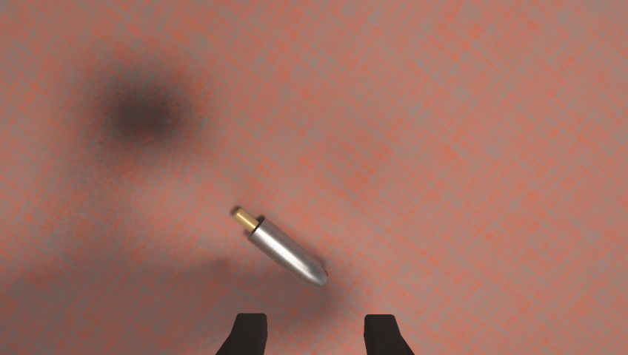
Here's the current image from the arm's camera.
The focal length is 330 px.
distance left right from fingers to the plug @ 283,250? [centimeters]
Left by 1.3 cm.

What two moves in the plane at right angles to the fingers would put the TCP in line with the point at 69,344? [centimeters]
Left by 12.0 cm, then down by 5.4 cm.

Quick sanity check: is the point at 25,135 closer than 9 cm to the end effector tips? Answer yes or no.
No.

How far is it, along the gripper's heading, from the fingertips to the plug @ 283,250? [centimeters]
About 4.1 cm.

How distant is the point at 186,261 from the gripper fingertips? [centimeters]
About 7.9 cm.

